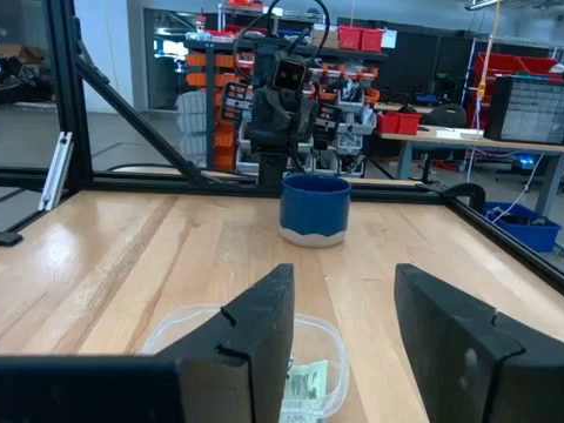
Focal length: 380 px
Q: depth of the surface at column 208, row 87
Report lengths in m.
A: 2.79 m.
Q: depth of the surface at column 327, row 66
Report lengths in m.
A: 2.23 m.
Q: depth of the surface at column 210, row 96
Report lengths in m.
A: 2.80 m.
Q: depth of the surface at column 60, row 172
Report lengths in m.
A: 0.68 m.
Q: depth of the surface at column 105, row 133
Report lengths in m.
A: 4.28 m.
